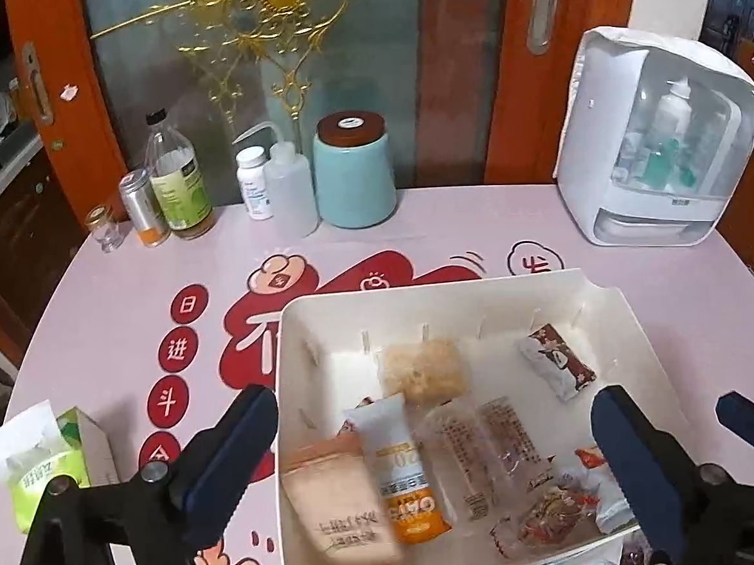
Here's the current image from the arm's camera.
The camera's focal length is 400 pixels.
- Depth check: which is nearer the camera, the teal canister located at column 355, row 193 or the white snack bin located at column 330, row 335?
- The white snack bin
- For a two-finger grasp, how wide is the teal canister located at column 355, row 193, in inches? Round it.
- About 4 in
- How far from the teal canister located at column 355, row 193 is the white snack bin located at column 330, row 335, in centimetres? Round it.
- About 20 cm
